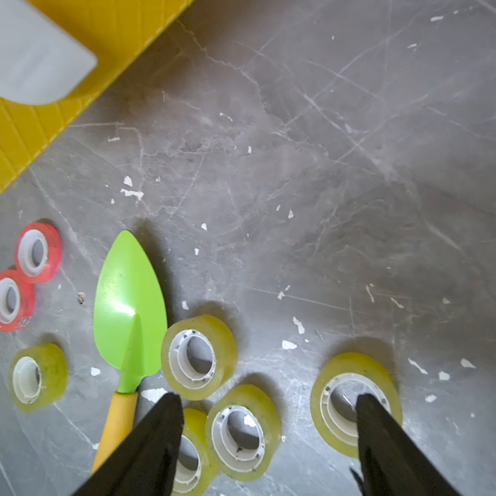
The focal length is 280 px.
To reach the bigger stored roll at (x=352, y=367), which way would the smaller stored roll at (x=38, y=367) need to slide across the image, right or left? right
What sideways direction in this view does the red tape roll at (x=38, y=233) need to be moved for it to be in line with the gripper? right
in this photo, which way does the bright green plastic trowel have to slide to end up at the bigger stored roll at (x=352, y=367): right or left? right
